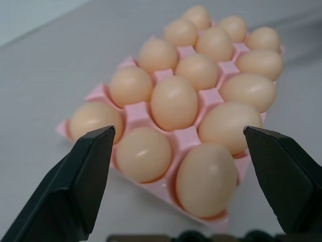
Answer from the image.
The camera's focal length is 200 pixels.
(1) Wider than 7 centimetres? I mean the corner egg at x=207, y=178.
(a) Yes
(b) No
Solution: b
